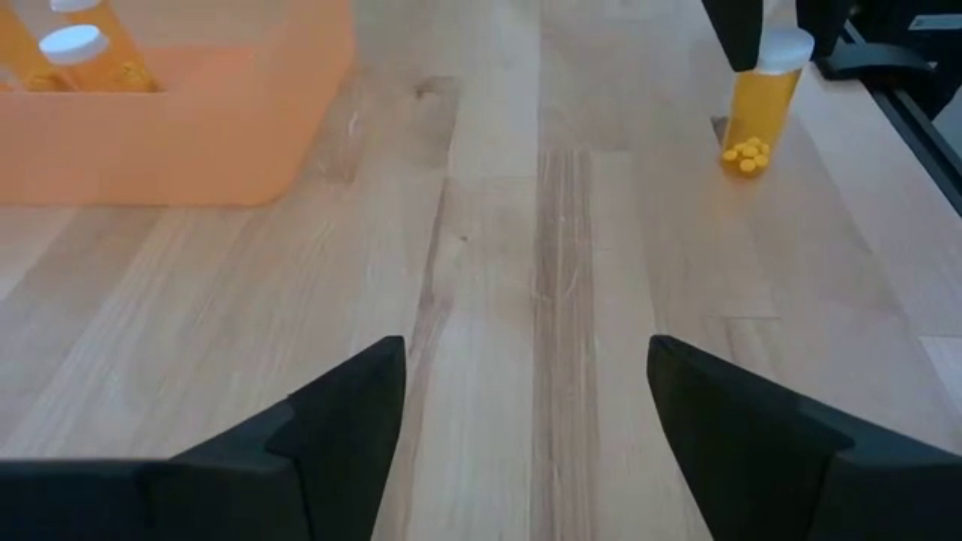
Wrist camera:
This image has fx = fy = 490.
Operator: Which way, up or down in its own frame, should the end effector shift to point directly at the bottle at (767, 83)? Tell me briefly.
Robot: Go up.
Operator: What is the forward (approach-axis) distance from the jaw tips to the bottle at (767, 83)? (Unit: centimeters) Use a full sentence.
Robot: In the gripper's forward direction, the gap from the tips to the bottle at (767, 83) measures 12.0 centimeters.
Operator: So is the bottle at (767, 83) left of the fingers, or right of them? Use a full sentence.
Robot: To bring the tool in line with the bottle at (767, 83), nudge it right.
